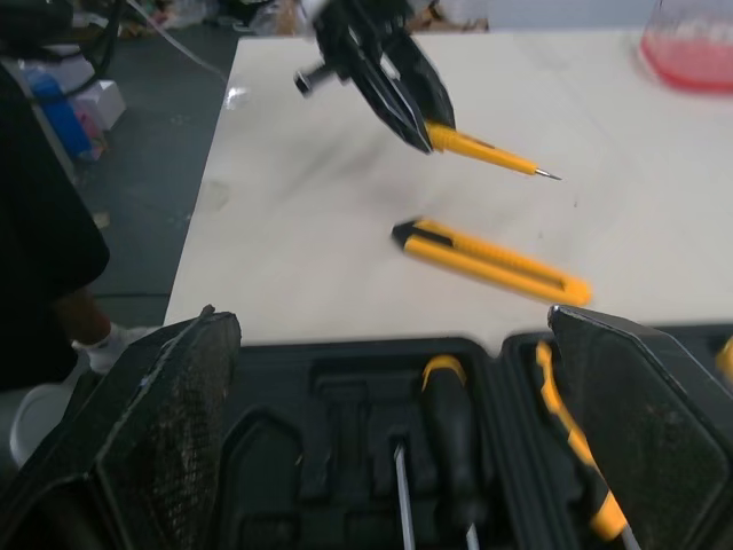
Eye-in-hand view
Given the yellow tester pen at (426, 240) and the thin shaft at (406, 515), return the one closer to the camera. The thin shaft.
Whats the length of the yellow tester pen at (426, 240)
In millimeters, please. 144 millimeters.
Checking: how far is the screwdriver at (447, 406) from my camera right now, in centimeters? 22.7 centimeters.
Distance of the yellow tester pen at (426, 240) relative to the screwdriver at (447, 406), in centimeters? 13.8 centimeters.
